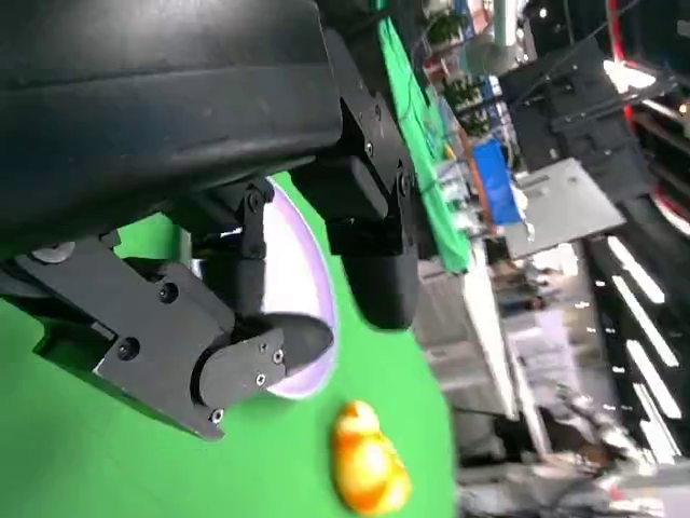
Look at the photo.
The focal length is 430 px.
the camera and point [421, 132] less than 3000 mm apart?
yes
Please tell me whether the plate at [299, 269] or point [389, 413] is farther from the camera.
point [389, 413]
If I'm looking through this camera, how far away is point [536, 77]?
about 2330 mm
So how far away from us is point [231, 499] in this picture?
about 265 mm
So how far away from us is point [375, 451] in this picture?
about 386 mm
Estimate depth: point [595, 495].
about 2189 mm
